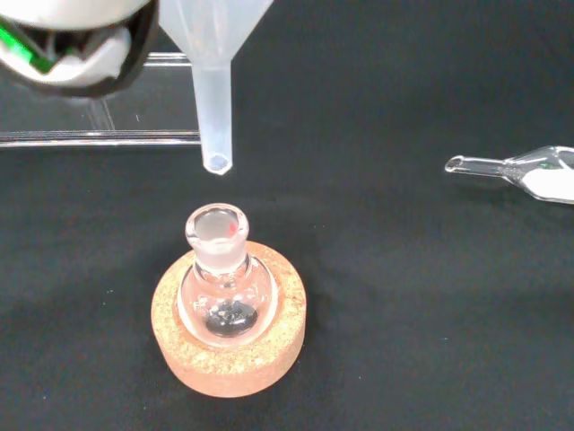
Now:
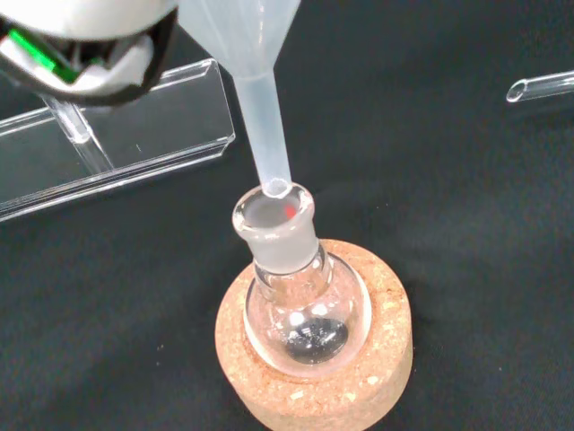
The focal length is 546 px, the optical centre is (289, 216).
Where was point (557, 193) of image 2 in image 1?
[454, 255]
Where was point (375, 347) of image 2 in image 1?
[269, 337]
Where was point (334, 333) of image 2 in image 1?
[243, 319]
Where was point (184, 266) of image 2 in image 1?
[146, 230]
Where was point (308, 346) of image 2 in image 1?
[222, 323]
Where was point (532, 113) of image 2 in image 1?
[462, 184]
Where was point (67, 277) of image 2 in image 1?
[48, 212]
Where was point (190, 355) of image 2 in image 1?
[131, 304]
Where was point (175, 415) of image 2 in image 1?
[107, 347]
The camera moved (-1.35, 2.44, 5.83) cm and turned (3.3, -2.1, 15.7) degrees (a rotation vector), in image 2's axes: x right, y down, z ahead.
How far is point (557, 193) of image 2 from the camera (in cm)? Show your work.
Match in image 1: (454, 255)
Lens distortion: small
With the camera's turn undone = (454, 255) rotated by (-3.3, 2.1, -15.7) degrees = (485, 237)
Shift in x = 485 − 557 = -72 px
Pixels from centre = 485 − 289 = 196 px
Depth = (focal length × move right − pixels from centre × move ahead) / shift = (546 × (-1.35) − 196 × 5.83) / (-72) = (-737.1 − 1142.68) / (-72) = -1879.78 / (-72) = 26.1 cm
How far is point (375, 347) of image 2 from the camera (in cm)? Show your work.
Match in image 1: (269, 337)
Lens distortion: small
With the camera's turn undone = (269, 337) rotated by (-3.3, 2.1, -15.7) degrees = (327, 368)
Shift in x = 327 − 375 = -48 px
Pixels from centre = 327 − 289 = 38 px
Depth = (focal length × move right − pixels from centre × move ahead) / shift = (546 × (-1.35) − 38 × 5.83) / (-48) = (-737.1 − 221.54) / (-48) = -958.64 / (-48) = 20.0 cm
